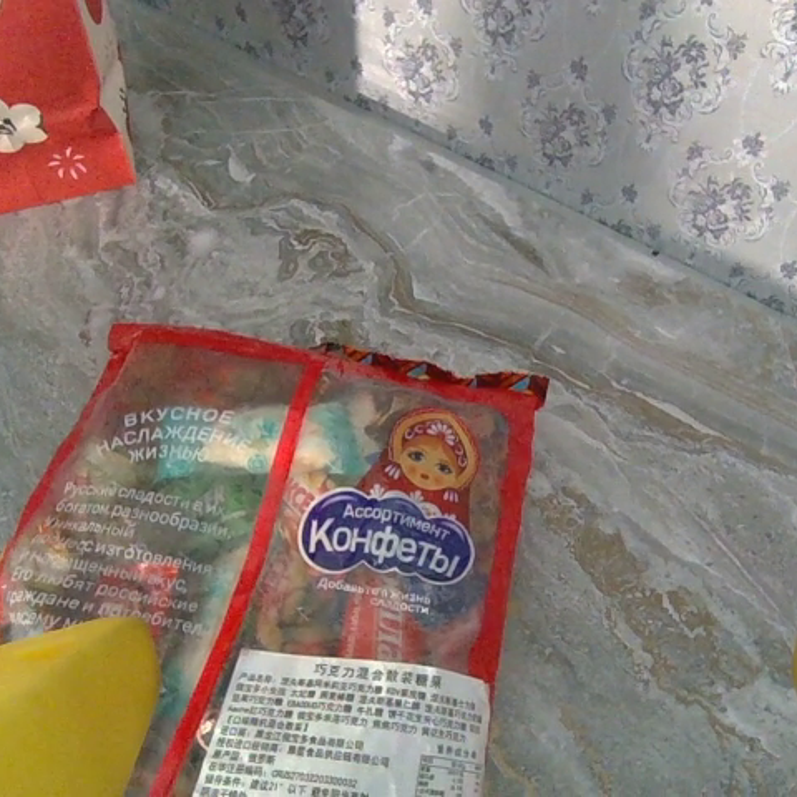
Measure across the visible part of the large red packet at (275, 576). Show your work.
True size: about 19.0 cm
Edges: (13, 538), (506, 610)
Size in the image = sqrt((506 - 13)^2 + (610 - 538)^2) = 498 px
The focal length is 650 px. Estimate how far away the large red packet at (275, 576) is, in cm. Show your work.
Depth = focal length * true size / size in the image = 650 * 19.0 / 498 = 24.8 cm
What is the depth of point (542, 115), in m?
0.437
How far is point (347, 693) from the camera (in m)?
0.218
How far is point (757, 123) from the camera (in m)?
0.368
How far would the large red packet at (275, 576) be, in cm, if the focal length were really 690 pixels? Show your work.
Depth = focal length * true size / size in the image = 690 * 19.0 / 498 = 26.3 cm
